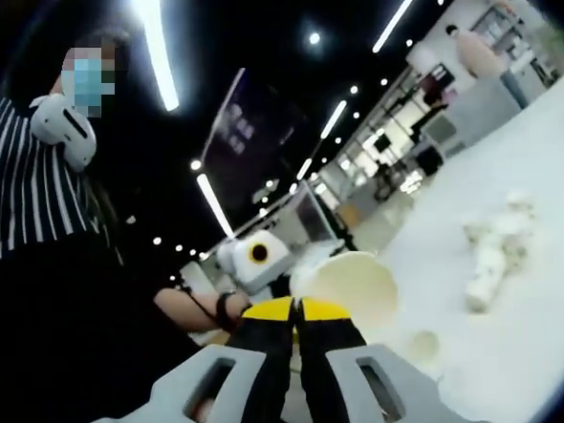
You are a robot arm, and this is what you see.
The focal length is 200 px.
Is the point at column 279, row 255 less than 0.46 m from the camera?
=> Yes
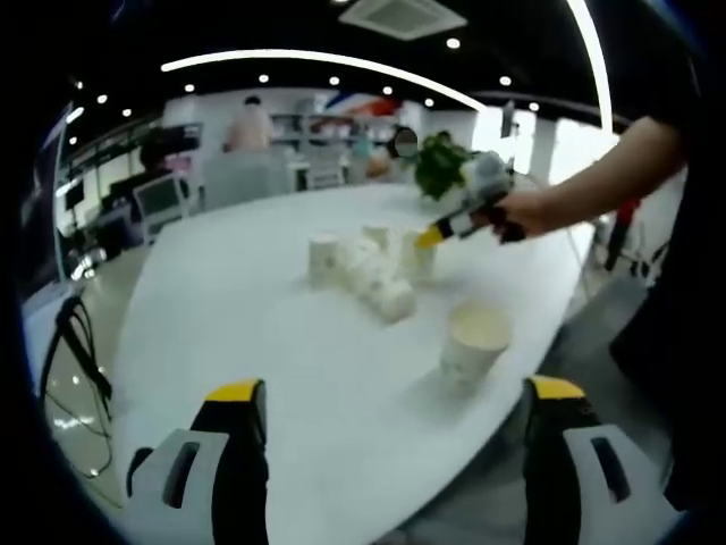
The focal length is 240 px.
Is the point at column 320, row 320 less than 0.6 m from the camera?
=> Yes
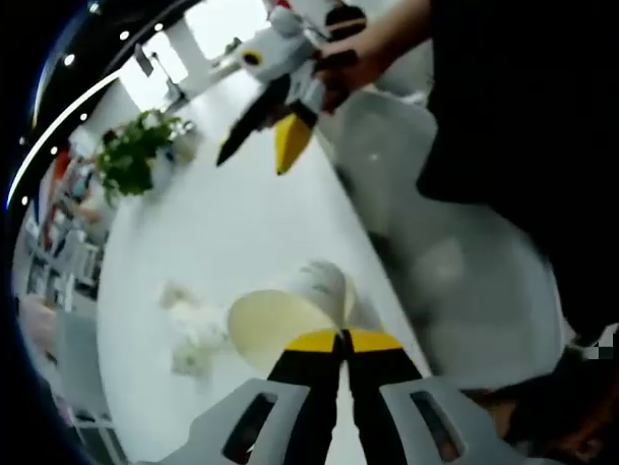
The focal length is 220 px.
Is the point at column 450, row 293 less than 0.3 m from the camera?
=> Yes
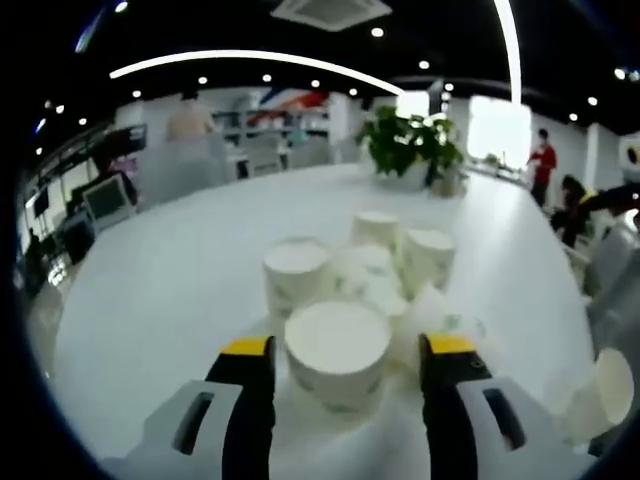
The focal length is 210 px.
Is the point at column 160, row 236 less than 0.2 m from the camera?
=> No
